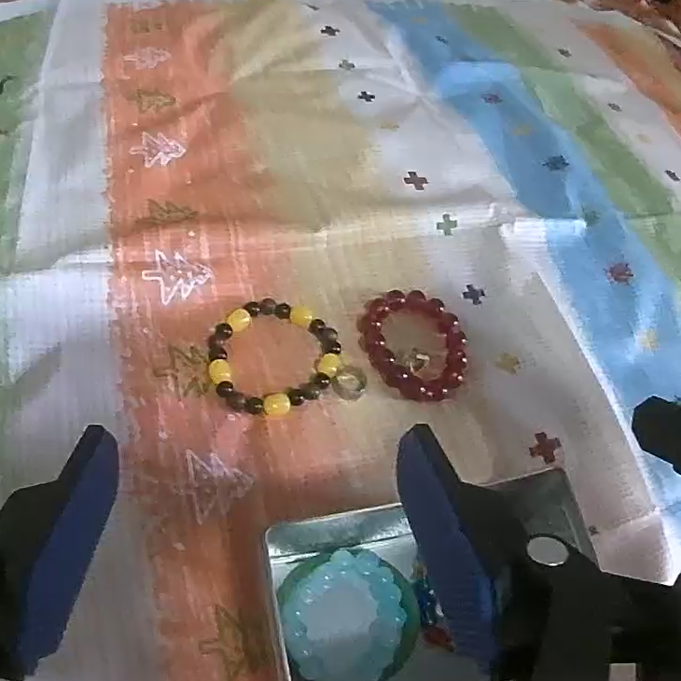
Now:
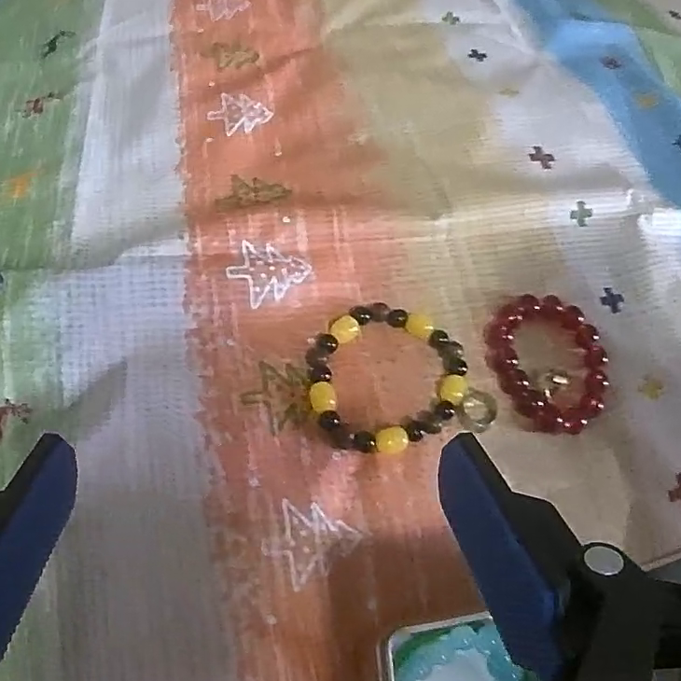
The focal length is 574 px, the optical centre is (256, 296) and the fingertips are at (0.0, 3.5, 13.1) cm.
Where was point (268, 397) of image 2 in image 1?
[175, 372]
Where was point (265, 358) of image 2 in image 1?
[173, 342]
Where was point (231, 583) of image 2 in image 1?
[146, 515]
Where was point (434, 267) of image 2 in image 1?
[314, 270]
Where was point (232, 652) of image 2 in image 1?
[148, 573]
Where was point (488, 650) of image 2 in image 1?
[367, 572]
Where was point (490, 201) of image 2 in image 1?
[364, 217]
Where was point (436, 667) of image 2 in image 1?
[323, 588]
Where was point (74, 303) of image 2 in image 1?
[18, 300]
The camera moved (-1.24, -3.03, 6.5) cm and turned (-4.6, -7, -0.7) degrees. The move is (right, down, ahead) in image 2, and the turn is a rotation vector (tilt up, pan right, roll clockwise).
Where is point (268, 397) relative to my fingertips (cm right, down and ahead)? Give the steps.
Match in image 1: (175, 372)
Lens distortion: small
Corrected for the turn = (175, 372) rotated by (4.6, 7, 0.7) degrees = (245, 324)
Parallax in y = 324 - 397 = -73 px
Pixels from centre = 324 - 296 = 28 px
Depth = (focal length × move down - pixels from centre × move ahead) / parallax = (574 × (-3.03) - 28 × 6.5) / (-73) = (-1739.22 - 182) / (-73) = -1921.22 / (-73) = 26.3 cm
Right of the camera = (x - centre x) × depth / focal length = (268 - 256) × 26.3 / 574 = 0.5 cm
Down from the camera = (y - centre y) × depth / focal length = (397 - 296) × 26.3 / 574 = 4.6 cm
Offset = (right, down, depth) - fingertips = (0.5, 4.6, 26.3) - (0.0, 3.5, 13.1) = (0.5, 1.1, 13.2) cm
Would the fingertips close on that exact spot? no
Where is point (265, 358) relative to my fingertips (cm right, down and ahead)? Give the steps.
Match in image 1: (173, 342)
Lens distortion: small
Corrected for the turn = (173, 342) rotated by (4.6, 7, 0.7) degrees = (244, 295)
Parallax in y = 295 - 358 = -63 px
Pixels from centre = 295 - 296 = -1 px
Depth = (focal length × move down - pixels from centre × move ahead) / parallax = (574 × (-3.03) - (-1) × 6.5) / (-63) = (-1739.22 - (-6.5)) / (-63) = -1732.72 / (-63) = 27.5 cm
Right of the camera = (x - centre x) × depth / focal length = (265 - 256) × 27.5 / 574 = 0.4 cm
Down from the camera = (y - centre y) × depth / focal length = (358 - 296) × 27.5 / 574 = 3.0 cm
Offset = (right, down, depth) - fingertips = (0.4, 3.0, 27.5) - (0.0, 3.5, 13.1) = (0.4, -0.5, 14.4) cm
Would the fingertips close on that exact spot? no
